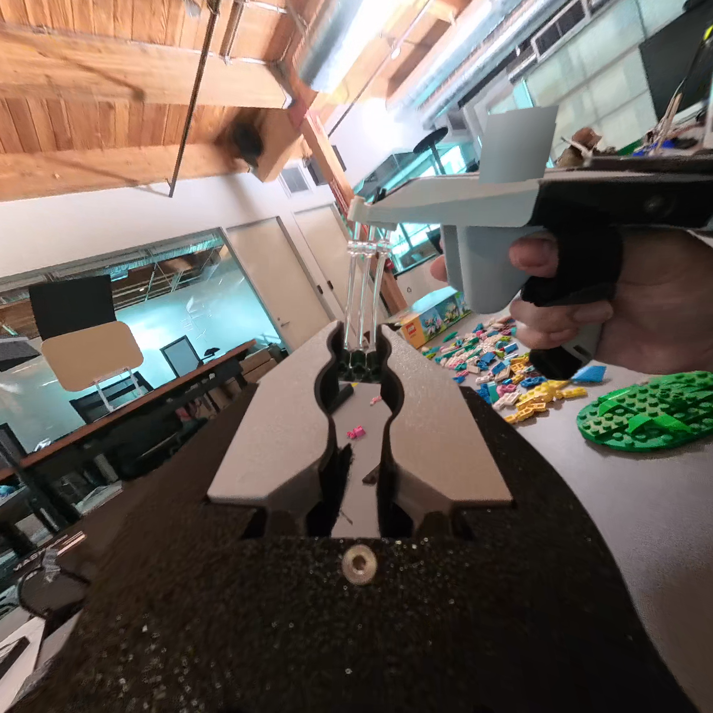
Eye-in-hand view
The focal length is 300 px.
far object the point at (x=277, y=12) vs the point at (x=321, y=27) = point at (x=277, y=12)
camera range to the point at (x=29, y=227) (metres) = 2.87
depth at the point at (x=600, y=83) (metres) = 4.57
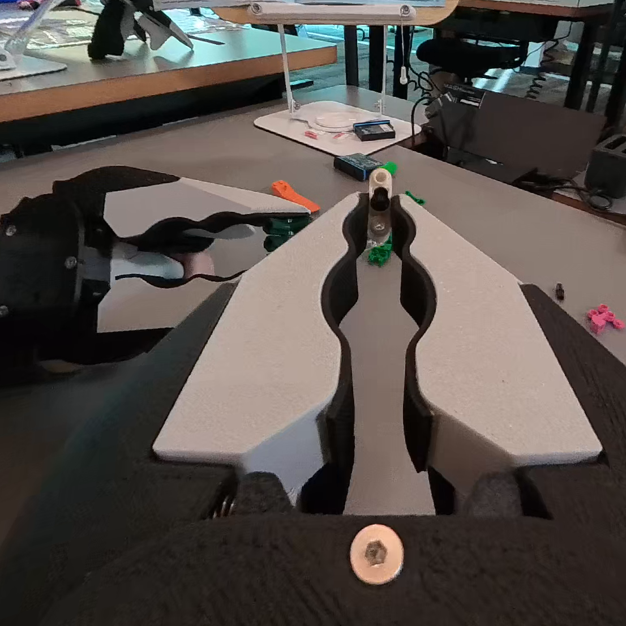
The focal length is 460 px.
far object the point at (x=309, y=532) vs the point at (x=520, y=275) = point at (x=520, y=275)
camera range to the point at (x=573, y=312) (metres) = 0.32
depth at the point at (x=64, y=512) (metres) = 0.07
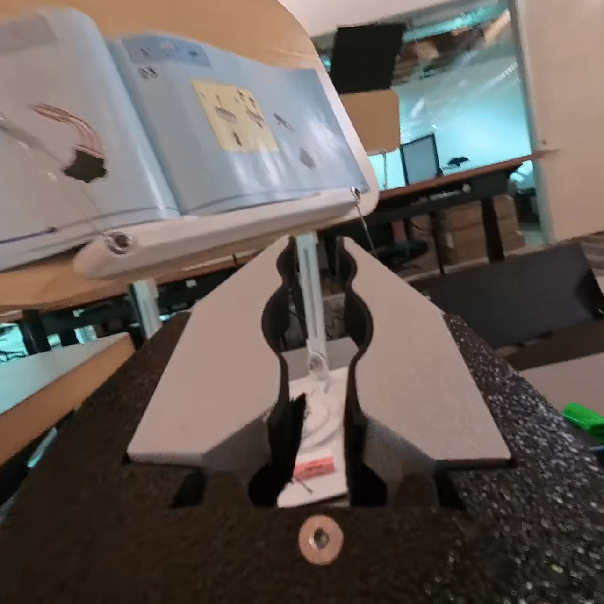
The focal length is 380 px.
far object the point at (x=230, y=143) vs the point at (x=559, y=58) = point at (x=559, y=58)
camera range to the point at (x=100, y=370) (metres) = 0.40
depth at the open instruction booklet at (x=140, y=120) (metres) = 0.22
